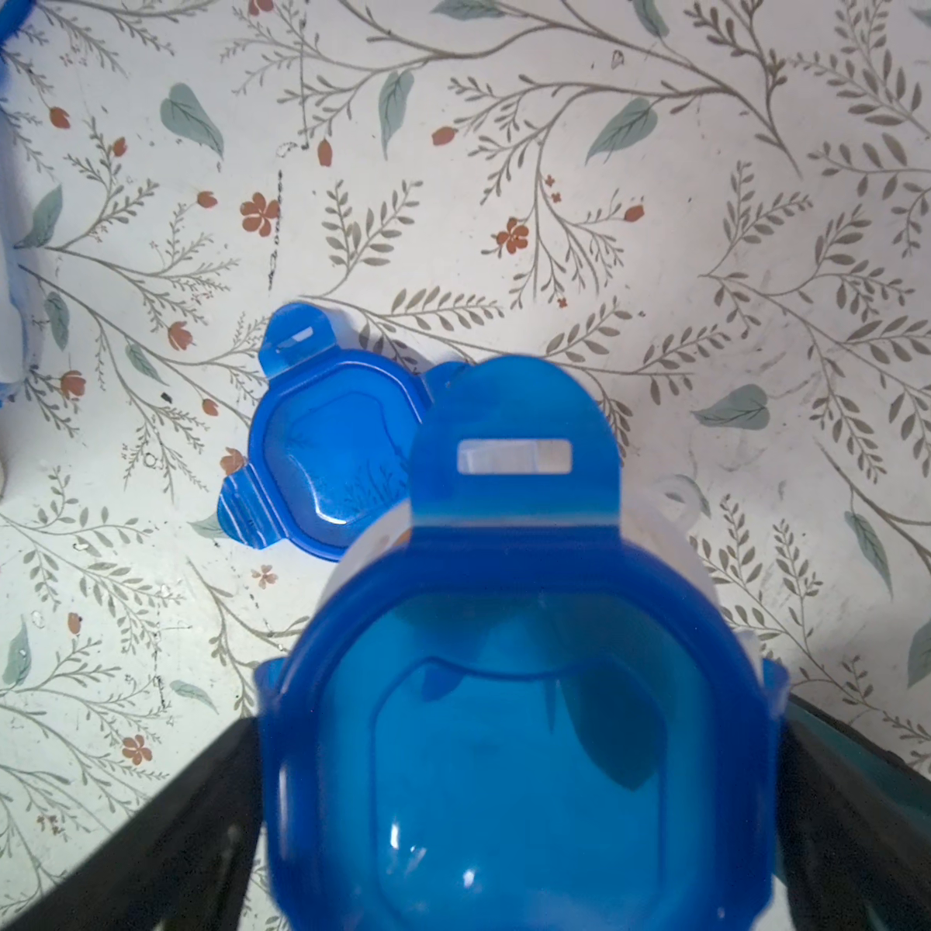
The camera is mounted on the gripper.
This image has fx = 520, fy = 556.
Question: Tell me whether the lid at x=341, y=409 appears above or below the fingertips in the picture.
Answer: above

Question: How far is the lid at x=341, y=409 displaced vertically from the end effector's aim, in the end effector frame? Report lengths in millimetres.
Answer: 5 mm up

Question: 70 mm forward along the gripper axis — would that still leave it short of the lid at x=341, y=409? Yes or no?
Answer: yes

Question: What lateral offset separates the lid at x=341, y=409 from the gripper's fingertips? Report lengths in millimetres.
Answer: 78 mm to the left

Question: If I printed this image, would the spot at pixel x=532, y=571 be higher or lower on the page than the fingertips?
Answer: higher

